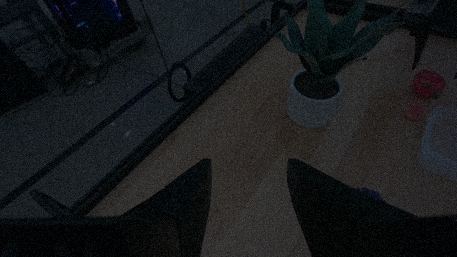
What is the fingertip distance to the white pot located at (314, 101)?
32.6 centimeters.

